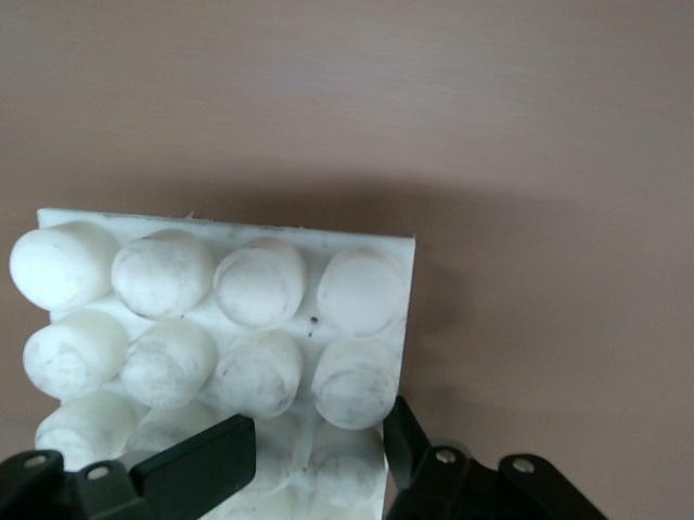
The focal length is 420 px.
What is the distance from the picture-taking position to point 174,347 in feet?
0.45

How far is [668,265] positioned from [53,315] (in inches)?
8.56

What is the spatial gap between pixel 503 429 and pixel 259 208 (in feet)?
0.42

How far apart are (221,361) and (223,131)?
7.7cm

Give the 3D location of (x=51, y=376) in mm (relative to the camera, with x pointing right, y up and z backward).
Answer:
(-97, -37, -135)

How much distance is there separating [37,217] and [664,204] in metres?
0.22

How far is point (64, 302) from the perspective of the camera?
0.13 m

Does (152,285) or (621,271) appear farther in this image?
(621,271)

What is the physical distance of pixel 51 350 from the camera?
13.4 cm

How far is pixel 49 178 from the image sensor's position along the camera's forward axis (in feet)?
0.49

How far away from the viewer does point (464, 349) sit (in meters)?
0.16

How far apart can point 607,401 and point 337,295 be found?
119mm

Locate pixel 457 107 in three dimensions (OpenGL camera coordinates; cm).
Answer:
(3.5, 5.1, -13.8)

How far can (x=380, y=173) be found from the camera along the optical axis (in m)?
0.14

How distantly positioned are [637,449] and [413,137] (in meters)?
0.15

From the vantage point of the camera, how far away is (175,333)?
5.47 inches

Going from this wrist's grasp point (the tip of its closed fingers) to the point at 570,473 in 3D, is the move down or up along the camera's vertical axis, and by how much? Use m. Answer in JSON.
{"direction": "down", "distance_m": 0.028}

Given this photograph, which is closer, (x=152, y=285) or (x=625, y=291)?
(x=152, y=285)

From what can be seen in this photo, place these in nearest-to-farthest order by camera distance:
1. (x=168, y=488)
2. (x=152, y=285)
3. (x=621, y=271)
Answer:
(x=168, y=488) < (x=152, y=285) < (x=621, y=271)

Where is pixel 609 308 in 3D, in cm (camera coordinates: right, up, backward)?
(9.5, -1.7, -15.2)

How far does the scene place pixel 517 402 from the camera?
16.3 cm

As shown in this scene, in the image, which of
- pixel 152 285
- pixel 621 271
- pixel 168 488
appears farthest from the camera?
pixel 621 271

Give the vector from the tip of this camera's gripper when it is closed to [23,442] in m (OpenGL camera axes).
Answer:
(-0.128, -0.018, -0.014)

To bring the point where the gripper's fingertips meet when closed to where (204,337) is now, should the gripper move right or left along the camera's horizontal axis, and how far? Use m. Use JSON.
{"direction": "left", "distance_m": 0.039}

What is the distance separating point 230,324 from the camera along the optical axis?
144 millimetres

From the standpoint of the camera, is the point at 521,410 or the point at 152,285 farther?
the point at 521,410

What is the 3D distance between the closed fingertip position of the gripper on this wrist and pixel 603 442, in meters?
0.11
